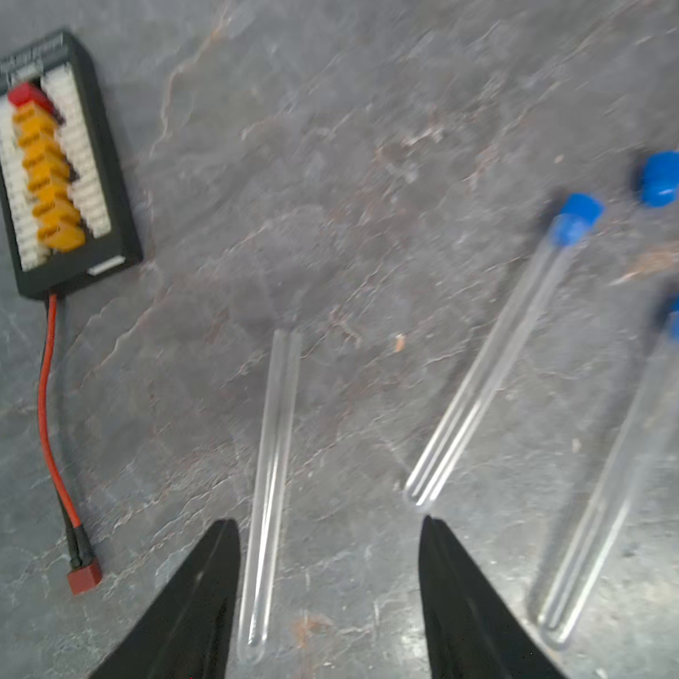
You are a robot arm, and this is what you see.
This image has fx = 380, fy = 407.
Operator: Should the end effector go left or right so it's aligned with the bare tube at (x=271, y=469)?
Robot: left
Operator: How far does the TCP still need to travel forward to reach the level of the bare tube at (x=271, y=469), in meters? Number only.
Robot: 0.083
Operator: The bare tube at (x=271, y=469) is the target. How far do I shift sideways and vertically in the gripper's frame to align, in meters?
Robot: 0.028 left / 0.062 down
